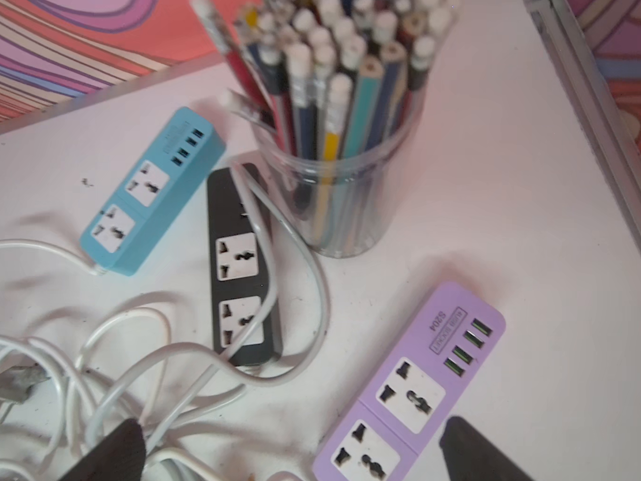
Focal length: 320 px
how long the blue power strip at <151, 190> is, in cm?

Best guess, 16.1 cm.

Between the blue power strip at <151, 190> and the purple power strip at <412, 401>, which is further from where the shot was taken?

My answer is the blue power strip.

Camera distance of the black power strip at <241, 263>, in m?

Maybe 0.259 m.

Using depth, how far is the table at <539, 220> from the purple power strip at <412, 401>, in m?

I get 0.172 m.

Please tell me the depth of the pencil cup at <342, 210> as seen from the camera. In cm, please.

That's 18.4 cm.

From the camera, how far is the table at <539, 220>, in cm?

The depth is 25.3 cm.

